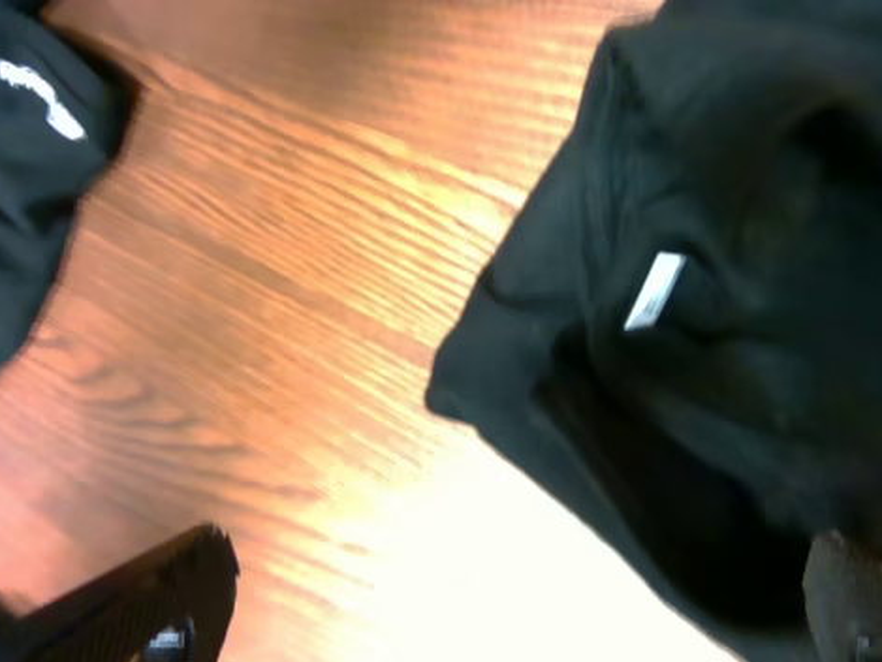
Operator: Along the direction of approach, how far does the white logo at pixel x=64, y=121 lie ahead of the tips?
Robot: Around 8.9 inches forward.
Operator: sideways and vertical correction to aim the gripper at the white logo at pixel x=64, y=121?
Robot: Move 8.4 inches to the left and 1.8 inches up.
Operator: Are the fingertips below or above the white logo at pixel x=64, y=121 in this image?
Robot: The fingertips appear below the white logo at pixel x=64, y=121 in the image.
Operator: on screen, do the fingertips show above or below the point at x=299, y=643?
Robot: The fingertips appear above the point at x=299, y=643 in the photo.
